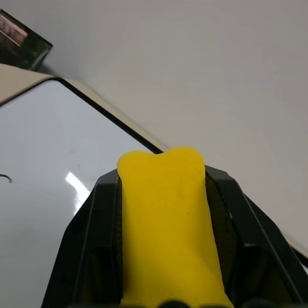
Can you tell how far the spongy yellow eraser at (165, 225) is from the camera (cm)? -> 8.1 centimeters
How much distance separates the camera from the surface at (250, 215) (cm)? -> 6.9 centimeters
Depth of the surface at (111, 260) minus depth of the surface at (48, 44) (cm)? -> -61.4 centimeters
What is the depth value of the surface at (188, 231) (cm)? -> 8.1 centimeters
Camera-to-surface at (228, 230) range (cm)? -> 6.8 centimeters
